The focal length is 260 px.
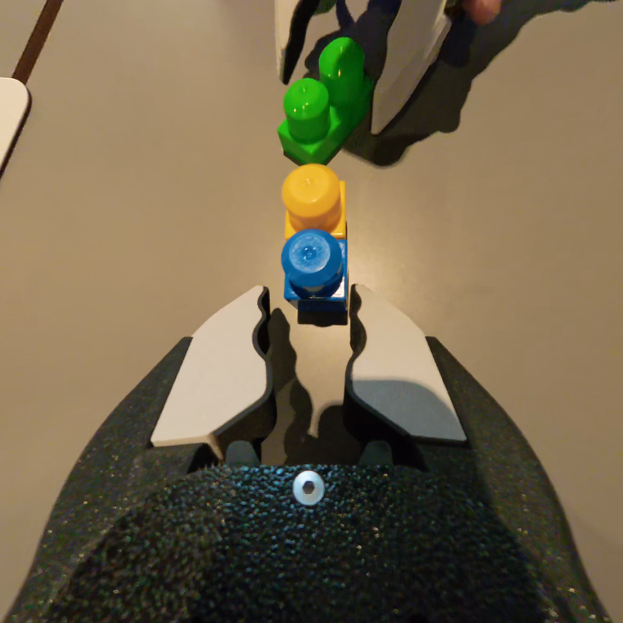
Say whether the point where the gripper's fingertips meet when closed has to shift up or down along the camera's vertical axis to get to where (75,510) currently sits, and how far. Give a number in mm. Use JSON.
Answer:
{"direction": "down", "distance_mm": 47}

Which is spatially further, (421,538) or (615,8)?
(615,8)

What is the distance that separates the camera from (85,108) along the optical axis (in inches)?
8.70

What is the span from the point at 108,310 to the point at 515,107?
307 millimetres

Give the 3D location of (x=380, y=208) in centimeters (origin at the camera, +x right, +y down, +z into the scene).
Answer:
(4.5, -6.8, 17.2)

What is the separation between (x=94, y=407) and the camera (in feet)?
0.570

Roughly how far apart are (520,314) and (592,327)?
3.6 centimetres

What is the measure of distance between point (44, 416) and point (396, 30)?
0.310 meters

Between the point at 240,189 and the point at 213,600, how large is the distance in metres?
0.202

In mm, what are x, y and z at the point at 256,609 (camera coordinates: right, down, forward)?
(-8, 42, 37)

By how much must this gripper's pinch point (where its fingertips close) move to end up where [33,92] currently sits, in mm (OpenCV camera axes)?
(-246, -184, 88)

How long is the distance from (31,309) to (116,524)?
0.229 metres

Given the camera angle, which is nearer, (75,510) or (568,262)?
(75,510)

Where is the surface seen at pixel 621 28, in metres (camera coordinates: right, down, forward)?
(0.201, -0.183, 0.169)

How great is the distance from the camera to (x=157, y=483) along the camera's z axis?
5.4 centimetres

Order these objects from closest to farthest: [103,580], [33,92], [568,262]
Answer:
[103,580], [568,262], [33,92]

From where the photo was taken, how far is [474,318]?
0.152 metres

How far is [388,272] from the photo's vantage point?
0.164 meters

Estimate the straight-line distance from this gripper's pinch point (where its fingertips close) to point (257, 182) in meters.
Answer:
0.101

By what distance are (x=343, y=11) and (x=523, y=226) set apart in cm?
21.3

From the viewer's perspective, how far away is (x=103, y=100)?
0.220m

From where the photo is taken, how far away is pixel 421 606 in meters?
0.038

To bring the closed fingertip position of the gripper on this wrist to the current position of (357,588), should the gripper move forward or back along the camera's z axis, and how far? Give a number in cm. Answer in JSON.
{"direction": "back", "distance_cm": 10.5}

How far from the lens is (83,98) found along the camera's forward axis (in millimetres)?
223

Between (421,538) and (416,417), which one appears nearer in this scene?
(421,538)

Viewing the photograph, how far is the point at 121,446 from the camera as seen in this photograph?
60 millimetres

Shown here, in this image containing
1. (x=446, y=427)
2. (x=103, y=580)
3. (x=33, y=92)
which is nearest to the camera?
(x=103, y=580)
